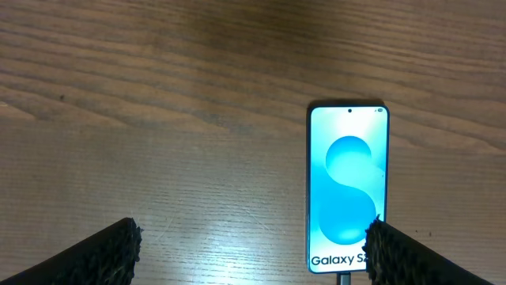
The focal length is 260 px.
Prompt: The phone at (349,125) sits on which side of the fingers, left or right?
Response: right

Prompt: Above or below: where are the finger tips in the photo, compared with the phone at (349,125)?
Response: below

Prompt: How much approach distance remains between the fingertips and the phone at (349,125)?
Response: 0.142 m

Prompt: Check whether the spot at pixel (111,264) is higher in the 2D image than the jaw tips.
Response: no

